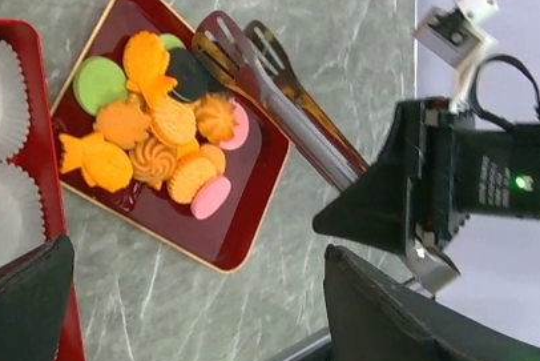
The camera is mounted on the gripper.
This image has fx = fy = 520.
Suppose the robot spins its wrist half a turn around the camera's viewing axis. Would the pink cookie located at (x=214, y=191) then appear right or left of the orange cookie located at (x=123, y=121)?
left

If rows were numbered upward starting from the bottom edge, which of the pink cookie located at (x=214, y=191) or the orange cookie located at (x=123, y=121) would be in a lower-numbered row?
the pink cookie

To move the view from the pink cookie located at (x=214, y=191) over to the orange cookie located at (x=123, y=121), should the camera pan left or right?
left

